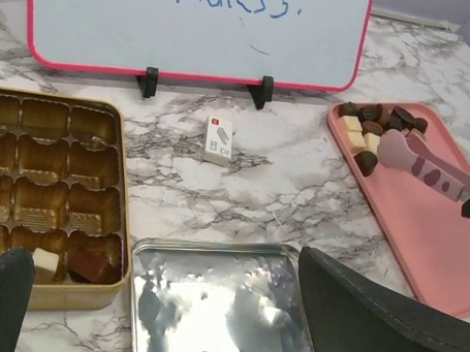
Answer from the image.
Q1. Someone sees this photo directly on a screen. Which half, right or left, should they look at to find the gold tin at (28,185)?
A1. Left

Q2. For someone standing behind the camera and looking the same way, is the gold tin at (28,185) to their left or right?
A2. Left

